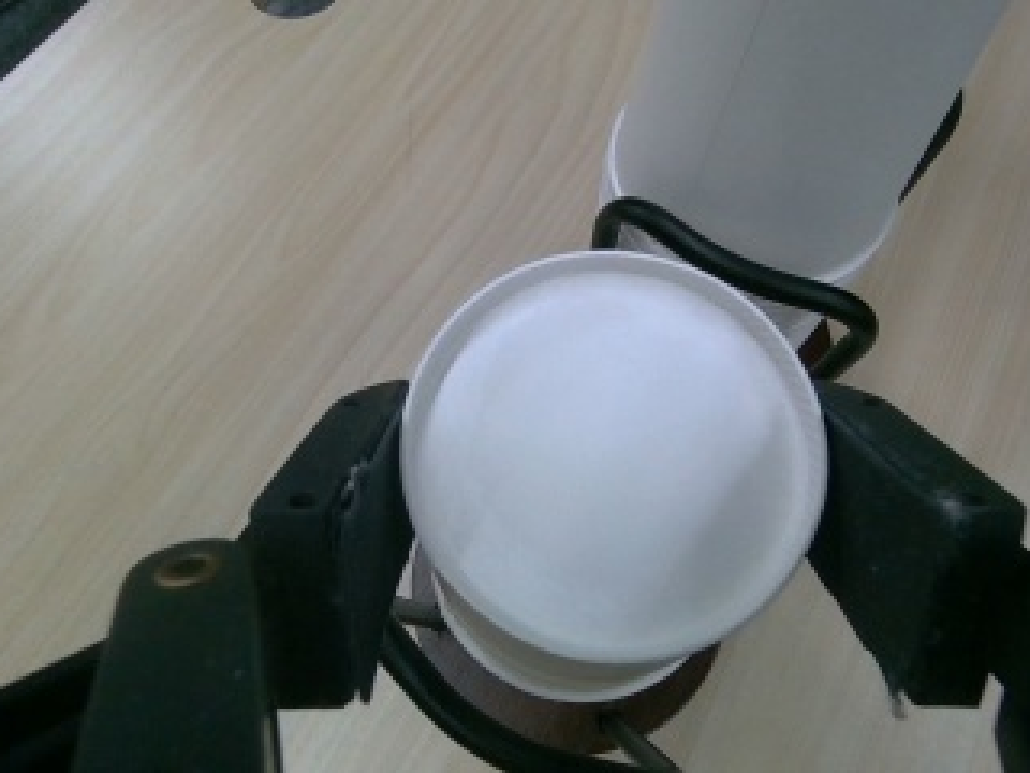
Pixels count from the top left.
Query: the white paper cup seen at (616, 442) how wide
Answer in centimeters. Just the number.
Result: 4.9
